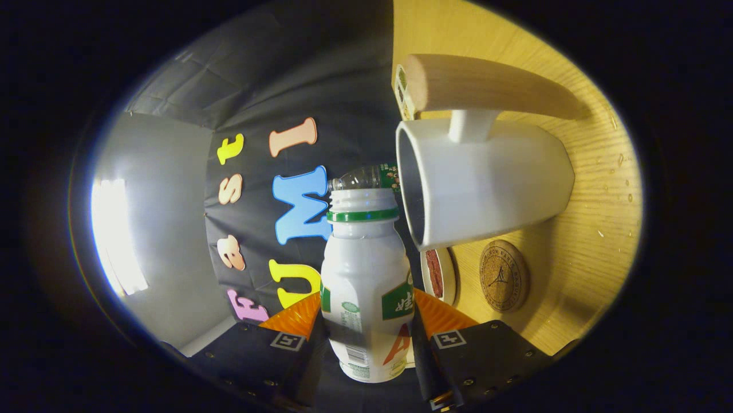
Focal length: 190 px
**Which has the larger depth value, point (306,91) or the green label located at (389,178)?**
point (306,91)

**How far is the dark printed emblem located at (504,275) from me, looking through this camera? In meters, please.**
0.12 meters

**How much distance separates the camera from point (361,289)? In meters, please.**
0.09 meters

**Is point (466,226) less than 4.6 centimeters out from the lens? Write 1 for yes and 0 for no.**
0

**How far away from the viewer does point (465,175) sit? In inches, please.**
2 inches

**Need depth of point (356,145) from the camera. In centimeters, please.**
76 centimeters

